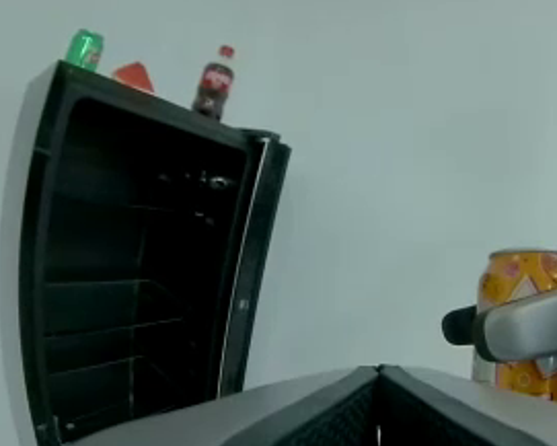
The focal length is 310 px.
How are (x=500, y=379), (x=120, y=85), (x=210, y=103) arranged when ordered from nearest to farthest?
(x=500, y=379), (x=120, y=85), (x=210, y=103)

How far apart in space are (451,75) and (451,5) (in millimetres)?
249

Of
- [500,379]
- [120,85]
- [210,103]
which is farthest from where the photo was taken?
[210,103]

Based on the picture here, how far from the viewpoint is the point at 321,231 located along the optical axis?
944mm

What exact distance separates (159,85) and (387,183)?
689 mm

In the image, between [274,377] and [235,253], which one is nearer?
[235,253]

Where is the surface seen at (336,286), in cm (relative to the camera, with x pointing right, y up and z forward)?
(16.6, -19.4, 91.9)

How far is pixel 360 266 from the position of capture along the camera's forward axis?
0.876 m

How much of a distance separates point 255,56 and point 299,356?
3.438ft

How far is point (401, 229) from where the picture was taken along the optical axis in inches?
31.81

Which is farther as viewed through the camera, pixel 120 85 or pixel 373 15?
pixel 373 15

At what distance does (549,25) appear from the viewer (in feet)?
1.825

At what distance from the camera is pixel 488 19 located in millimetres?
655

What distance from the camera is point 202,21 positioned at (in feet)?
2.828

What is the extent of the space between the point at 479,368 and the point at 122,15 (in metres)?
0.947

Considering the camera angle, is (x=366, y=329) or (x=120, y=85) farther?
(x=366, y=329)

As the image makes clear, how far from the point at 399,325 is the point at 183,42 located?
102.0 centimetres

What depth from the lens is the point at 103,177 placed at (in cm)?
71.0

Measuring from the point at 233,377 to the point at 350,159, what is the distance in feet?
2.135

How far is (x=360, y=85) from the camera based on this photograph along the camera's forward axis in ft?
2.865

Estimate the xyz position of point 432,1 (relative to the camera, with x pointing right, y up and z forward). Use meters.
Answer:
(0.431, 0.700, 0.744)

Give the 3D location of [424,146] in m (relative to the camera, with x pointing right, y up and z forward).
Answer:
(0.393, 0.214, 0.771)

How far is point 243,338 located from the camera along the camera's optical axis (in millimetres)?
658
